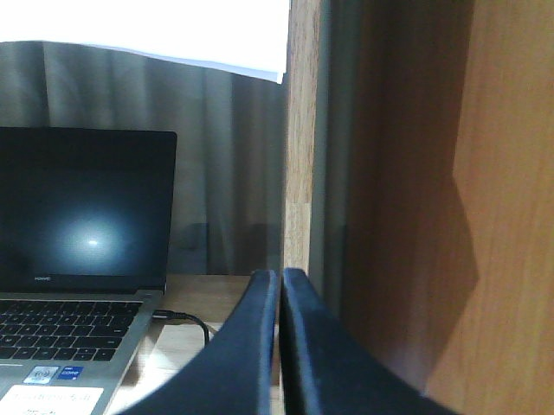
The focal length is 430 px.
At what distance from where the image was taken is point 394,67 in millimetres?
512

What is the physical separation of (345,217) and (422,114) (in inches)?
11.48

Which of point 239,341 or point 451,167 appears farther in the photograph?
point 451,167

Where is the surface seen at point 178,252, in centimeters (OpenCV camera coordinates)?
(-15.6, 9.3, 67.6)

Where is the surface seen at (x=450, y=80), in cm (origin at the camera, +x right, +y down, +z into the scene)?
(15.0, -9.8, 37.5)

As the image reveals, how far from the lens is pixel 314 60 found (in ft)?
0.900

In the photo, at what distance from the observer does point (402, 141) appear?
478mm

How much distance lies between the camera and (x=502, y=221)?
317 millimetres

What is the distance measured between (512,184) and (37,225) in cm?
53.4

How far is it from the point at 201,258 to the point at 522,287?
48.7 cm

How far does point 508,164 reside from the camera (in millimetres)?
310

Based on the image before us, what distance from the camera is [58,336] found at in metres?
0.447

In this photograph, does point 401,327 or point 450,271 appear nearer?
point 450,271

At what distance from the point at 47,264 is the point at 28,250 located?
0.029m

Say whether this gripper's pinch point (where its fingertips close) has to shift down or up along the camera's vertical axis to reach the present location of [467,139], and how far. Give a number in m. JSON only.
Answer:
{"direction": "up", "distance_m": 0.074}

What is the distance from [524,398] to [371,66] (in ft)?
1.391

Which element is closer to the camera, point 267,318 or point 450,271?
point 267,318

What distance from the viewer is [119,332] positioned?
45.5cm

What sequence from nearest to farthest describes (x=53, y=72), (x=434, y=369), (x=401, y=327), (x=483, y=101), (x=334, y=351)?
(x=334, y=351) < (x=483, y=101) < (x=434, y=369) < (x=401, y=327) < (x=53, y=72)

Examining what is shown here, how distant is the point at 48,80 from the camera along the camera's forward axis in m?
0.630

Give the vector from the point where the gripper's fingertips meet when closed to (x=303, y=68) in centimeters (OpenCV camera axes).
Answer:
(1.6, -10.9, 15.1)

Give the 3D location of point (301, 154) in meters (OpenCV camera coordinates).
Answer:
(0.016, -0.026, 0.285)

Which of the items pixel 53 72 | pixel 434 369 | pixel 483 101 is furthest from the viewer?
pixel 53 72

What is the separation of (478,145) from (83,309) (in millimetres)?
447

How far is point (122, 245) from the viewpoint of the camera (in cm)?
55.1

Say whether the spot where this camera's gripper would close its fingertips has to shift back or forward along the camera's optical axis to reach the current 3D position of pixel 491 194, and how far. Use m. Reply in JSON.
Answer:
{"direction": "forward", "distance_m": 0.206}

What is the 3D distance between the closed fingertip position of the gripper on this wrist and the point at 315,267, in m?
0.624
